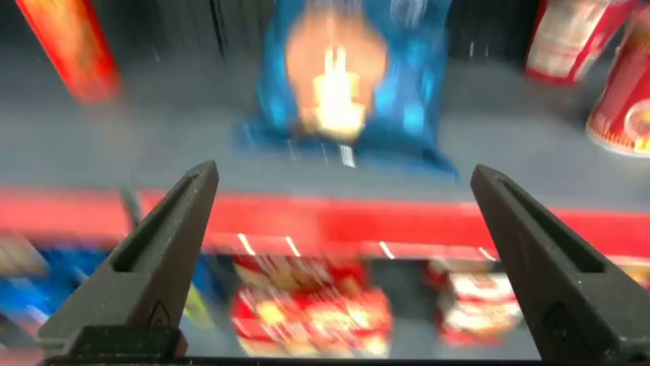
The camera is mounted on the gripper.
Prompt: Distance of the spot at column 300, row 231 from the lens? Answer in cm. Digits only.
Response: 27.9

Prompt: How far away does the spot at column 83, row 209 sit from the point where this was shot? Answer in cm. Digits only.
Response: 28.8

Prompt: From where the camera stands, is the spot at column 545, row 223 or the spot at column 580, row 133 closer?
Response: spot at column 545, row 223

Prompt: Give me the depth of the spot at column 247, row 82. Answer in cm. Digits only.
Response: 43.6

